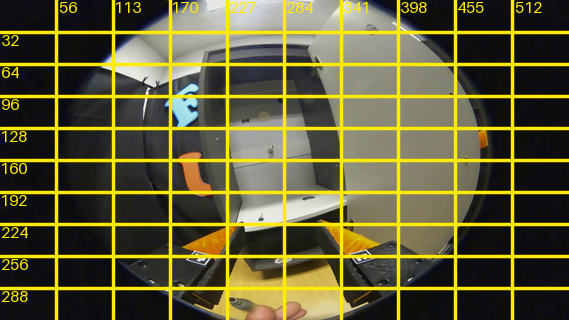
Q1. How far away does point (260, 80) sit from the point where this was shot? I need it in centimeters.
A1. 57.3cm

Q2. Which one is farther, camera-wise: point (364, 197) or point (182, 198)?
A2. Point (182, 198)

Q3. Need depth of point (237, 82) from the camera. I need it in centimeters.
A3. 53.6cm

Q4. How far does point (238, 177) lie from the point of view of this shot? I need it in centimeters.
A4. 56.6cm

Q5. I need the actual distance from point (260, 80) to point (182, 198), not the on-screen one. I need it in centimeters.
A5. 85.4cm

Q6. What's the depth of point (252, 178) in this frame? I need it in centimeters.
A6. 57.8cm

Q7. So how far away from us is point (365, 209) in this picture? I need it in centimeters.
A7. 31.5cm

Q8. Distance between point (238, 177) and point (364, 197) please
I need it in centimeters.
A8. 47.1cm

